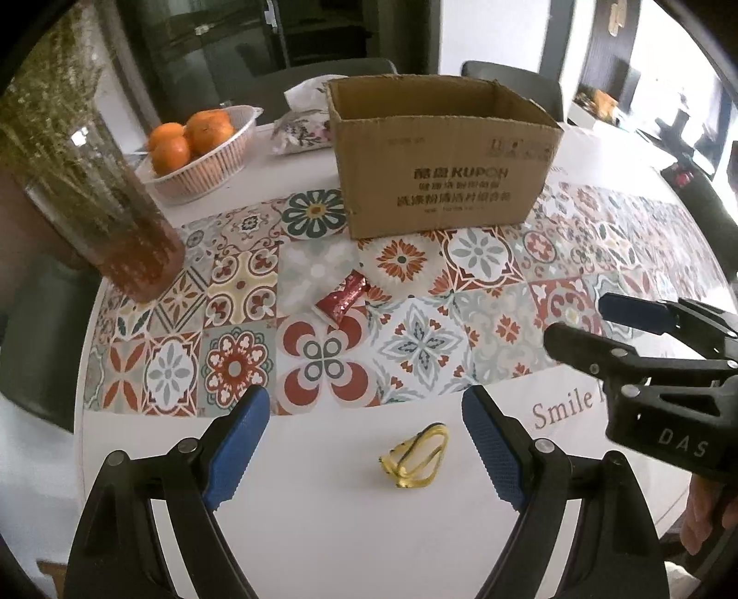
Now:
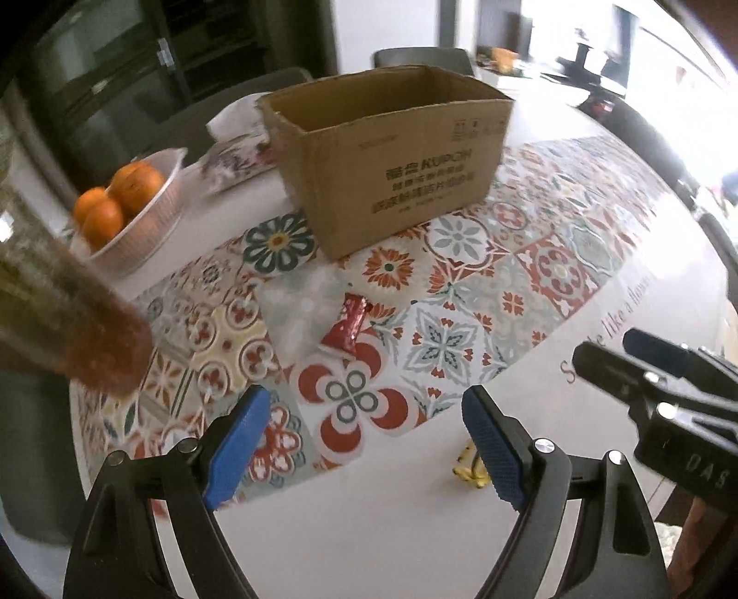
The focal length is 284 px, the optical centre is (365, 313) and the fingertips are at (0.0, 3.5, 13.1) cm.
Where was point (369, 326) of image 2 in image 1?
[362, 305]
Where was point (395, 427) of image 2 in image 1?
[348, 399]
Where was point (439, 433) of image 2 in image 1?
[385, 420]
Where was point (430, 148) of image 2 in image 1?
[461, 158]
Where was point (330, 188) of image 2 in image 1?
[358, 173]
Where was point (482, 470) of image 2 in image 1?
[408, 470]
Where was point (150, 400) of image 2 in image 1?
[163, 312]
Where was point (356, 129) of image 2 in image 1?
[386, 125]
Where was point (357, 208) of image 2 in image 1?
[381, 197]
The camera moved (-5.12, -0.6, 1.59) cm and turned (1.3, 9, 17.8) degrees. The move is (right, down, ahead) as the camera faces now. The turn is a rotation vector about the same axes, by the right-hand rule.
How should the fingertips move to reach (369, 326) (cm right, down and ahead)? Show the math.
In image 1: (362, 305)
Lens distortion: small
Corrected for the turn = (362, 305) rotated by (-1.3, -9, -17.8) degrees = (316, 320)
Shift in x = 316 − 369 = -53 px
Pixels from centre = 316 − 365 = -49 px
Depth = (focal length × move right − pixels from centre × move ahead) / shift = (284 × (-5.12) − (-49) × 1.59) / (-53) = (-1454.08 − (-77.91)) / (-53) = -1376.17 / (-53) = 26.0 cm
Right of the camera = (x − centre x) × depth / focal length = (369 − 365) × 26.0 / 284 = 0.4 cm
Down from the camera = (y − centre y) × depth / focal length = (326 − 313) × 26.0 / 284 = 1.2 cm
From the fingertips = (right, down, depth) − fingertips = (0.4, 1.2, 26.0) − (0.0, 3.5, 13.1) = (0.4, -2.3, 12.9) cm
If I closed now, would that point be between the fingertips? no
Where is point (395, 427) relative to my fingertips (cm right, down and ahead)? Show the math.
In image 1: (348, 399)
Lens distortion: small
Corrected for the turn = (348, 399) rotated by (-1.3, -9, -17.8) degrees = (332, 415)
Shift in x = 332 − 395 = -63 px
Pixels from centre = 332 − 365 = -33 px
Depth = (focal length × move right − pixels from centre × move ahead) / shift = (284 × (-5.12) − (-33) × 1.59) / (-63) = (-1454.08 − (-52.47)) / (-63) = -1401.61 / (-63) = 22.2 cm
Right of the camera ≈ 2.4 cm
Down from the camera ≈ 9.5 cm
From the fingertips = (right, down, depth) − fingertips = (2.4, 9.5, 22.2) − (0.0, 3.5, 13.1) = (2.4, 6.0, 9.1) cm
If I closed now, would that point be between the fingertips? no
